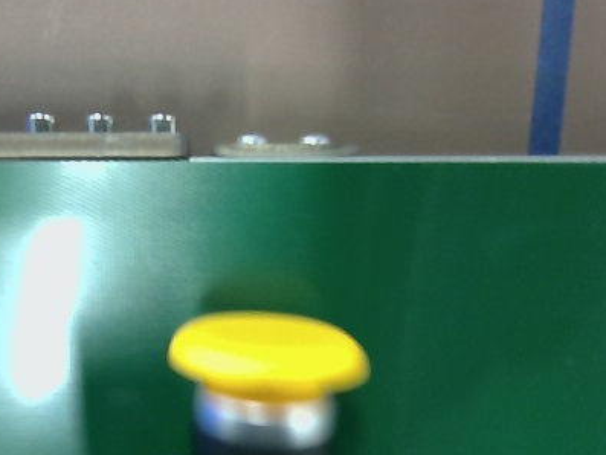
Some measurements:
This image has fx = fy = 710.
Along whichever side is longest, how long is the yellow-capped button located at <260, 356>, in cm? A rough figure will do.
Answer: It's about 5 centimetres long.
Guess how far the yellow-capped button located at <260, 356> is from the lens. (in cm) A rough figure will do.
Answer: It's 16 centimetres away.
